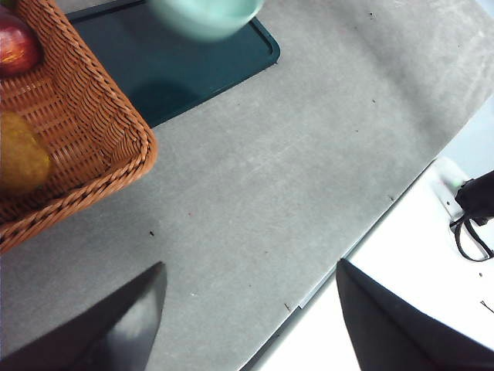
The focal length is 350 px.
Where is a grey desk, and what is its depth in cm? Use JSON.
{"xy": [293, 155], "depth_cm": 44.7}
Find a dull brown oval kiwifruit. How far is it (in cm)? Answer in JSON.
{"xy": [20, 161], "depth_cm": 27.1}
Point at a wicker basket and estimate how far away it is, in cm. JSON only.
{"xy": [78, 139], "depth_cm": 34.6}
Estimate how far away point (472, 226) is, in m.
0.509
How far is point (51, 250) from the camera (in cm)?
30.9
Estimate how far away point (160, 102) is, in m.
0.403
